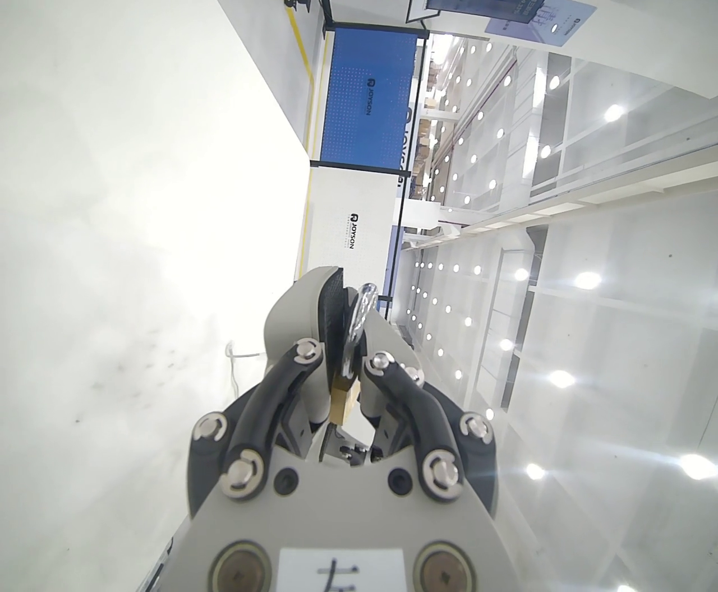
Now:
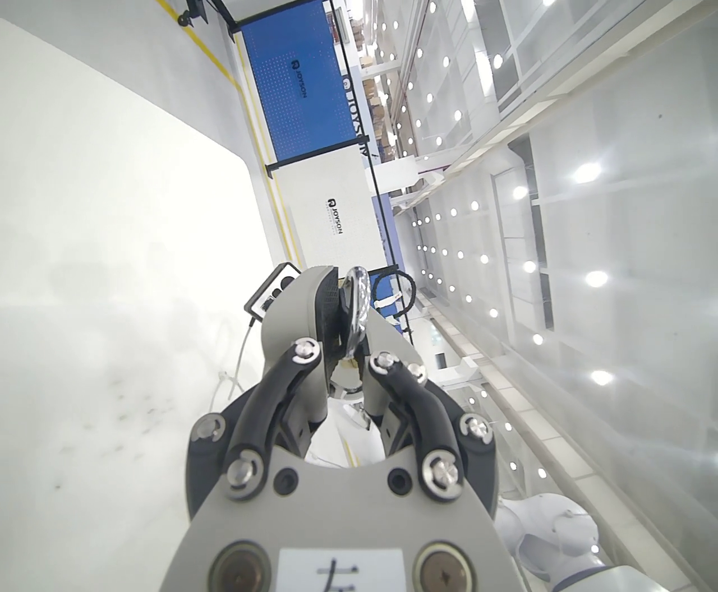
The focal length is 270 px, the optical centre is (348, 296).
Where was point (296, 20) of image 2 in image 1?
[387, 43]
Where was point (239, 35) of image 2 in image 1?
[331, 34]
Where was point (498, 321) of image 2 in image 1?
[460, 384]
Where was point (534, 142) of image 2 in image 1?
[550, 234]
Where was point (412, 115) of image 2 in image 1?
[452, 167]
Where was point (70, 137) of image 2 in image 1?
[204, 97]
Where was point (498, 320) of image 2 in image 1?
[459, 383]
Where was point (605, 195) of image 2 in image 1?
[595, 306]
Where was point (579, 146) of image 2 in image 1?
[588, 255]
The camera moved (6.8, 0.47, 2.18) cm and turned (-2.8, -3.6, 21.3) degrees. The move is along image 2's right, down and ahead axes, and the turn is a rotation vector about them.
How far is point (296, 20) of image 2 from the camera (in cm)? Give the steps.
Same point in image 1: (387, 43)
Lens distortion: too large to triangulate
Depth ≈ 223.7 cm
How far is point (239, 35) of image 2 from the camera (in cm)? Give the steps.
Same point in image 1: (331, 34)
Lens distortion: too large to triangulate
Depth ≈ 226.3 cm
